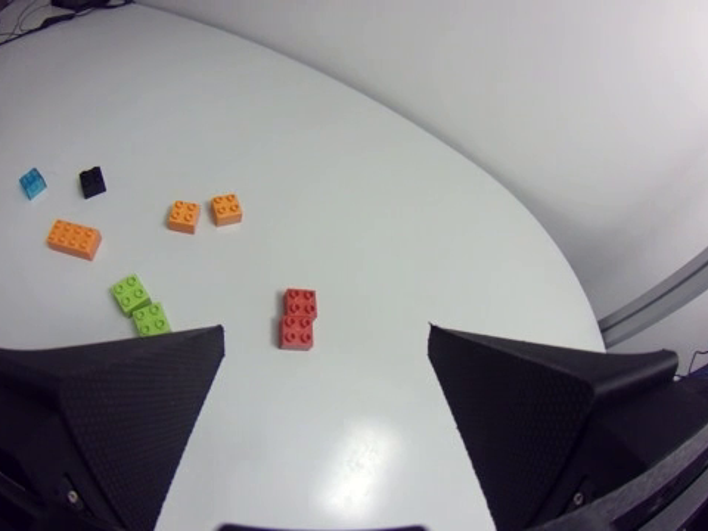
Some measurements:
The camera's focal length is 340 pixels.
Query: Pixel x=78, y=101 — depth?
Result: The depth is 37.5 cm.
Query: What depth does the camera see pixel x=388, y=108 at?
Result: Close to 68.9 cm.
Query: Say the depth of pixel x=323, y=384.
Result: The camera is 33.2 cm from pixel x=323, y=384.
Query: Estimate the distance from the camera to pixel x=354, y=424.
Result: Looks like 32.3 cm.
Query: What's the depth to pixel x=573, y=260?
Result: Somewhere near 77.2 cm.
Query: How much is the distance from pixel x=323, y=384 to pixel x=78, y=101?
Result: I'd say 59.2 cm.
